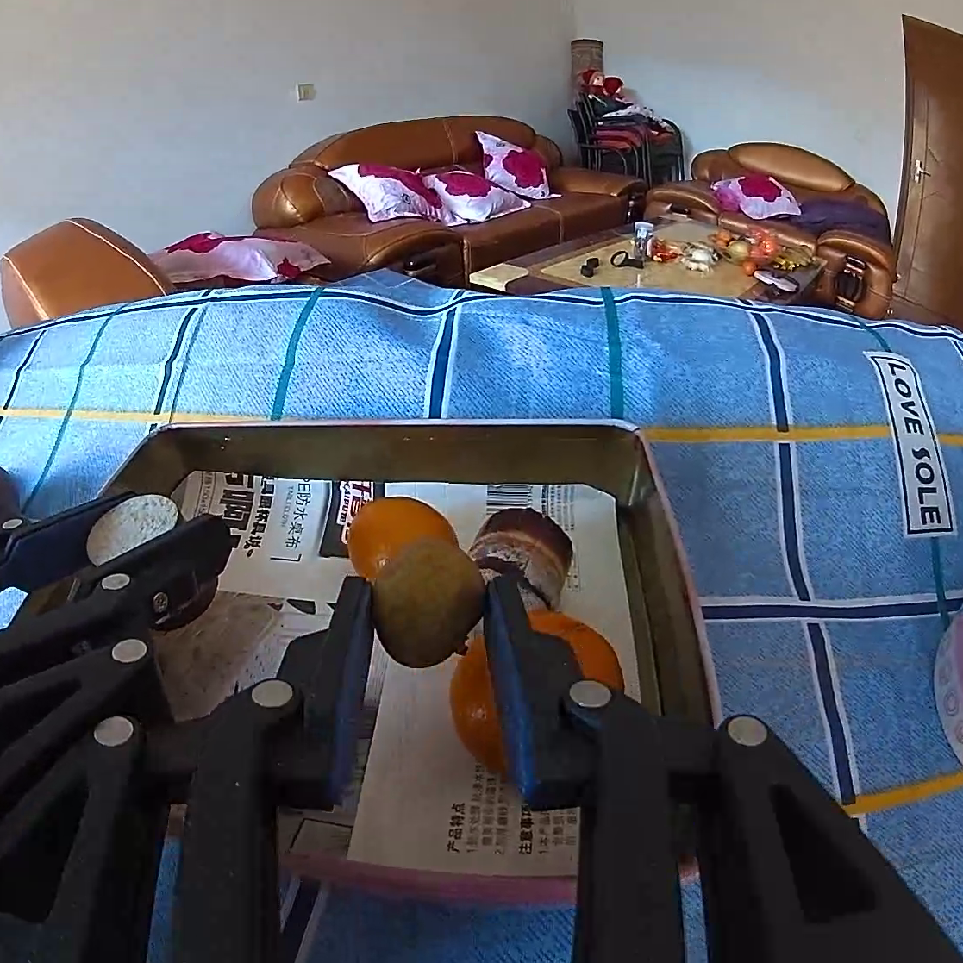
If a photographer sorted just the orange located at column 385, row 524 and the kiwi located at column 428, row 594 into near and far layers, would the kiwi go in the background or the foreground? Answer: The foreground.
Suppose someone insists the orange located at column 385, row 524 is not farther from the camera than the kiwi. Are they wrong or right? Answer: Wrong.
